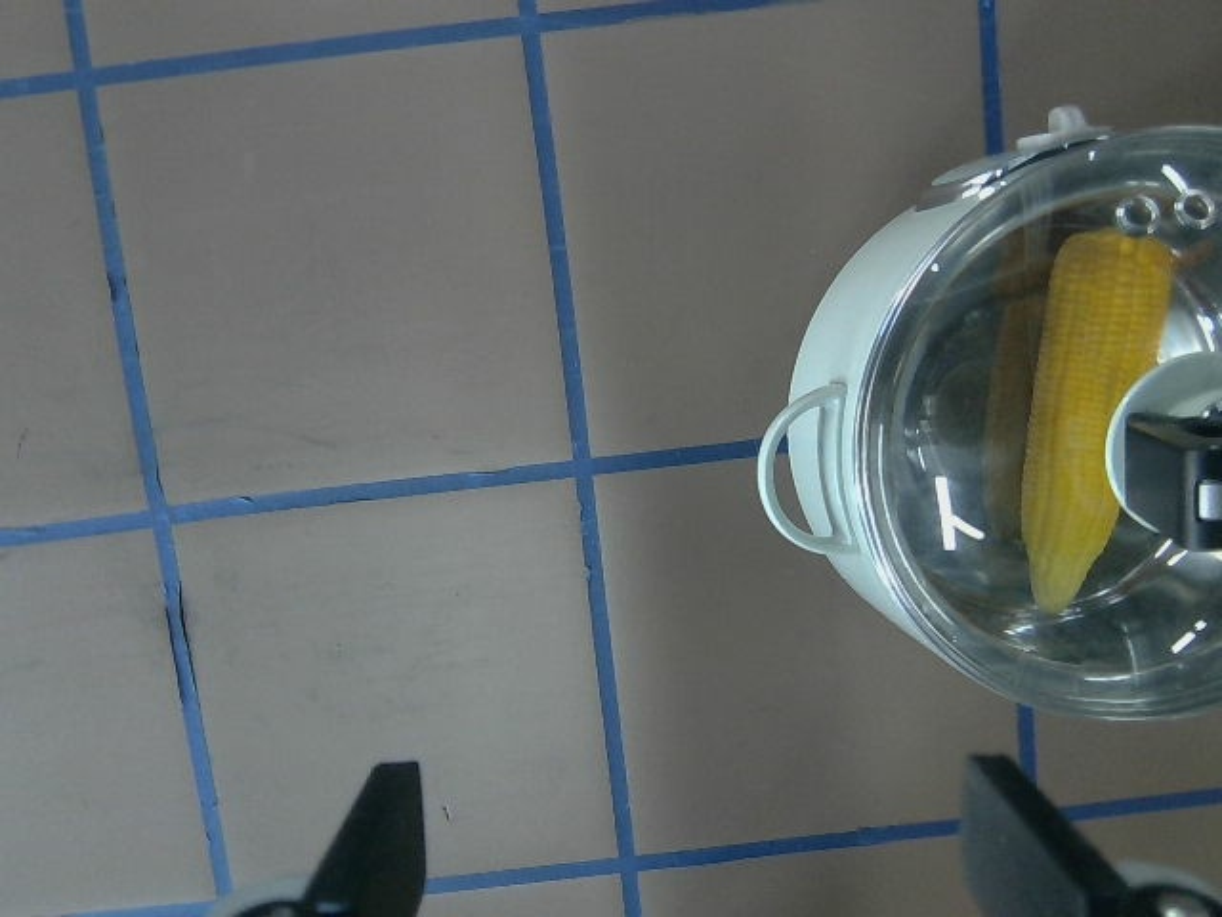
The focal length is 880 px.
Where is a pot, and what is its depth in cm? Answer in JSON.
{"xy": [957, 463], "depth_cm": 45.1}
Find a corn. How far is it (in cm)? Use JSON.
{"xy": [1110, 287], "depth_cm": 39.2}
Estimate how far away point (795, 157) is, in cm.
47.4
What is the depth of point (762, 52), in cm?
46.7
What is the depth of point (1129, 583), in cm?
43.4
